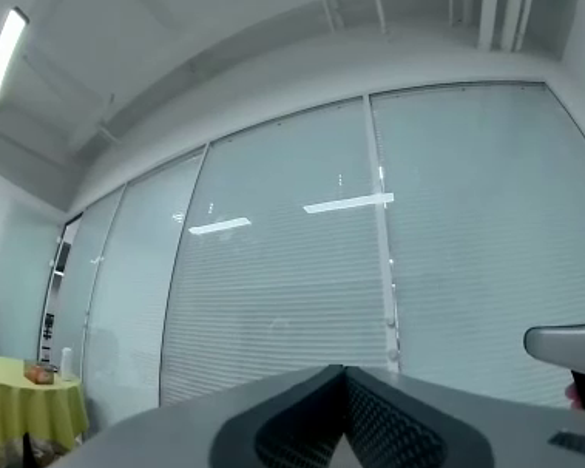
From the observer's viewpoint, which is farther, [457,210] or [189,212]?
[189,212]

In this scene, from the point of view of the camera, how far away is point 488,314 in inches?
21.59

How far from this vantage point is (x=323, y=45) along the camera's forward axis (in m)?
1.76

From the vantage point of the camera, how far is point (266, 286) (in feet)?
3.10

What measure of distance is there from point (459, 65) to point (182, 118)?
7.592 ft

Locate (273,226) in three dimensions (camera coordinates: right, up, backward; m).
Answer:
(-0.083, 0.035, -1.061)

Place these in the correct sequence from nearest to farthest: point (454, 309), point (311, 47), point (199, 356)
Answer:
point (454, 309) < point (199, 356) < point (311, 47)

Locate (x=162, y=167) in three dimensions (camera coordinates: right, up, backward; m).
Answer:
(-1.054, 0.539, -1.828)

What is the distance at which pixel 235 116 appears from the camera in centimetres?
166.7

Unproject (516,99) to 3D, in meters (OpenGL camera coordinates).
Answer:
(1.148, 0.781, -0.817)

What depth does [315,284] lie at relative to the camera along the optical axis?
2.811 ft

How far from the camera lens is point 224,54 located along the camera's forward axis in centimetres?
213.7

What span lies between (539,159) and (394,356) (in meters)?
1.05

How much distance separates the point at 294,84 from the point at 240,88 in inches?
23.44

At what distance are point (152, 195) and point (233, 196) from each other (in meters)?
0.88

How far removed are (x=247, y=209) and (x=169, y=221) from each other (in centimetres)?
61.5

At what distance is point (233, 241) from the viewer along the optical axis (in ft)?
3.69

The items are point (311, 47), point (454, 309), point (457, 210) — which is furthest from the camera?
point (311, 47)

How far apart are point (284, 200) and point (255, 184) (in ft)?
0.76

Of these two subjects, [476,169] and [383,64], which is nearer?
[476,169]

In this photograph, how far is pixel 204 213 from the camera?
131.2 cm

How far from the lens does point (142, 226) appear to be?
5.200 ft

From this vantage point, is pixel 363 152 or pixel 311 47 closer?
pixel 363 152
